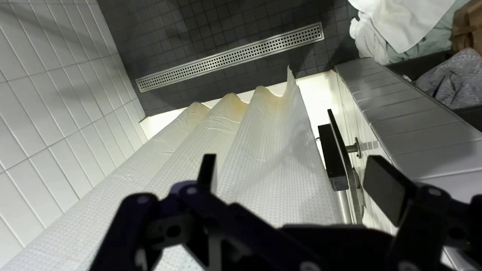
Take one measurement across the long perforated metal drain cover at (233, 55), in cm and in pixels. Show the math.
Real size ≈ 94.4 cm
Endpoints: (137, 84), (322, 30)
Size in pixels = √((322 - 137)² + (84 - 30)²) = 193 px
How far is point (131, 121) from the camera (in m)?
1.443
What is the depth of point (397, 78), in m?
0.782
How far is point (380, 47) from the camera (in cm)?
105.3
